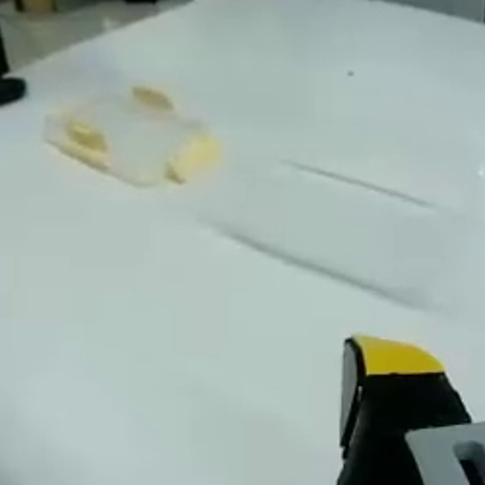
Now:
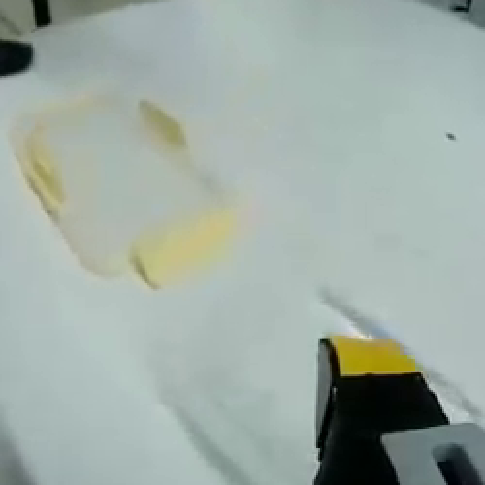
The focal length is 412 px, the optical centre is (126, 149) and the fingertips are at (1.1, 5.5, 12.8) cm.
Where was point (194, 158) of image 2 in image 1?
[181, 114]
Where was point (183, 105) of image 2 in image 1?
[158, 92]
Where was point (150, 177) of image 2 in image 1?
[155, 131]
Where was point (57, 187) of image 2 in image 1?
[99, 143]
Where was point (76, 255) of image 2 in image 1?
[121, 179]
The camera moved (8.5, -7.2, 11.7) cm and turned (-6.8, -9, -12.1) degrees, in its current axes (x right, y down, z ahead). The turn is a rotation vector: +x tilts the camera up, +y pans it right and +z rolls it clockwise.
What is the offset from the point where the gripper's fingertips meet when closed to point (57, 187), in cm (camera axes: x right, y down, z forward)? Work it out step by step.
In image 1: (99, 143)
Lens distortion: small
With the camera's turn undone = (99, 143) rotated by (6.8, 9, 12.1) degrees = (171, 95)
Disparity in x = 171 - 57 = 114 px
Pixels from centre = 171 - 126 = 45 px
Depth = (focal length * move right - pixels from centre * move ahead) / disparity = (412 * 8.5 - 45 * 11.7) / 114 = (3502 - 526.5) / 114 = 2975.5 / 114 = 26.1 cm
Right of the camera: about -4.5 cm
Down from the camera: about 2.5 cm
From the fingertips = (right, down, depth) - fingertips = (-4.5, 2.5, 26.1) - (1.1, 5.5, 12.8) = (-5.6, -3.0, 13.3) cm
If I closed now, would that point be between the fingertips? no
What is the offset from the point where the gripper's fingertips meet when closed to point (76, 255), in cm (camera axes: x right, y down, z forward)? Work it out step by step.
In image 1: (121, 179)
Lens distortion: small
With the camera's turn undone = (121, 179) rotated by (6.8, 9, 12.1) degrees = (185, 135)
Disparity in y = 135 - 255 = -120 px
Pixels from centre = 135 - 149 = -14 px
Depth = (focal length * move down - pixels from centre * move ahead) / disparity = (412 * (-7.2) - (-14) * 11.7) / (-120) = (-2966.4 - (-163.8)) / (-120) = -2802.6 / (-120) = 23.4 cm
Right of the camera: about -2.9 cm
Down from the camera: about 6.2 cm
From the fingertips = (right, down, depth) - fingertips = (-2.9, 6.2, 23.4) - (1.1, 5.5, 12.8) = (-4.0, 0.7, 10.6) cm
If I closed now, would that point be between the fingertips? no
